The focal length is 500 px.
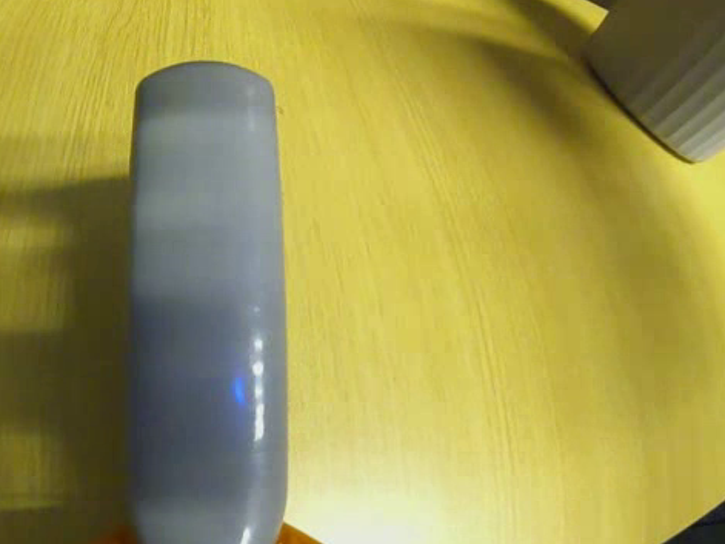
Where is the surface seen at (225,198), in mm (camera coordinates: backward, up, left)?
(-100, 18, 28)

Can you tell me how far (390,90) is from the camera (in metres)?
0.275

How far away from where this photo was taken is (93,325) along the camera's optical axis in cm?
15.2

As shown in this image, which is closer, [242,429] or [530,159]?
[242,429]

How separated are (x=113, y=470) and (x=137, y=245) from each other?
0.096 m

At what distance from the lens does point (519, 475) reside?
18.9cm

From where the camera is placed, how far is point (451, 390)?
0.194 m

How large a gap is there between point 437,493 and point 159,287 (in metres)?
0.143

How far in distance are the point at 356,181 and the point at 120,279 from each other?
0.119 m

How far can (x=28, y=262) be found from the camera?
0.499ft

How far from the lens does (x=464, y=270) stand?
0.225 metres

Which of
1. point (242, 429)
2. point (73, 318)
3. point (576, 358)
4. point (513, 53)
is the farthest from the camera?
point (513, 53)

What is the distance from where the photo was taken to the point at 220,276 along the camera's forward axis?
0.095 metres

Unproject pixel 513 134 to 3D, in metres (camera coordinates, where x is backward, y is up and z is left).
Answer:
(-0.300, 0.098, -0.102)

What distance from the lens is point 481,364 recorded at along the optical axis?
0.205 meters

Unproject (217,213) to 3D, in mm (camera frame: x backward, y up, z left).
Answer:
(-98, 14, 30)

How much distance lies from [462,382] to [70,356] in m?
0.153

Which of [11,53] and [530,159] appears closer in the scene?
[11,53]

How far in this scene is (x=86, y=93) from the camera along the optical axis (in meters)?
0.198

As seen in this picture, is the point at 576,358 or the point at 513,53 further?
the point at 513,53

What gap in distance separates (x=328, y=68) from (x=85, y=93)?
13.7 centimetres

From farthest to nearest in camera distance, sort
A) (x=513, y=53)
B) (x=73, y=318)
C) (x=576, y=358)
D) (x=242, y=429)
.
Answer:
(x=513, y=53), (x=576, y=358), (x=73, y=318), (x=242, y=429)

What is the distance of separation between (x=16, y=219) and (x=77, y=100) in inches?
3.16
